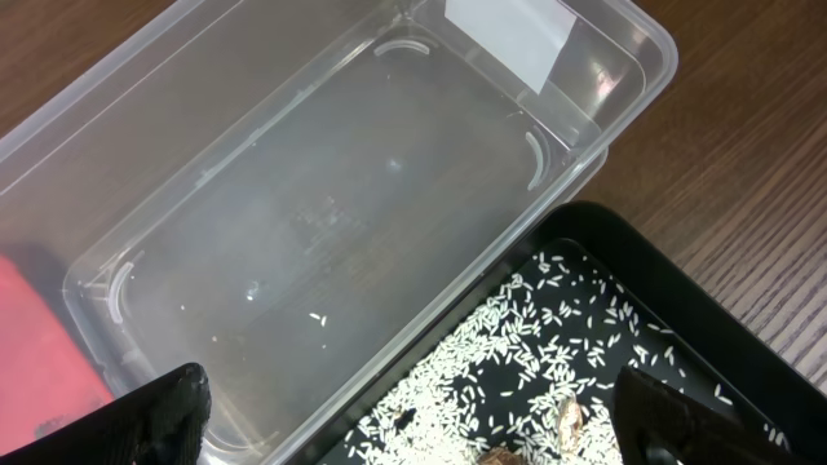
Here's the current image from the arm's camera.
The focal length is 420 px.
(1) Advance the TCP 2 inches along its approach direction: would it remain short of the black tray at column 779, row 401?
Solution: yep
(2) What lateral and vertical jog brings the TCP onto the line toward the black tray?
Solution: right 7 inches, down 4 inches
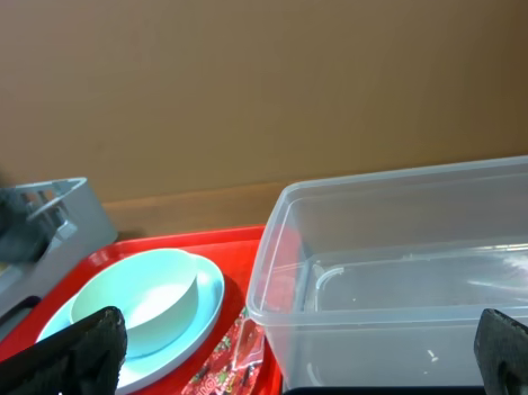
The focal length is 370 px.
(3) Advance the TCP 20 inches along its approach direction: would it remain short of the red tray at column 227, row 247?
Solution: nope
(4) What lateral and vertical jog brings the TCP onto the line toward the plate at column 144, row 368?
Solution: left 5 inches, down 7 inches
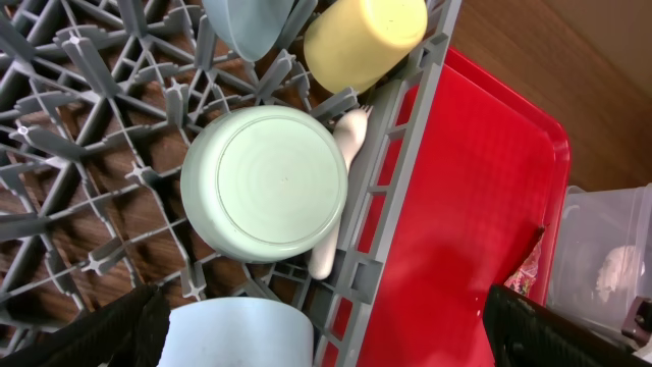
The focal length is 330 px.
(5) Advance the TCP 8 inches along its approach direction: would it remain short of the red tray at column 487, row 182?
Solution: yep
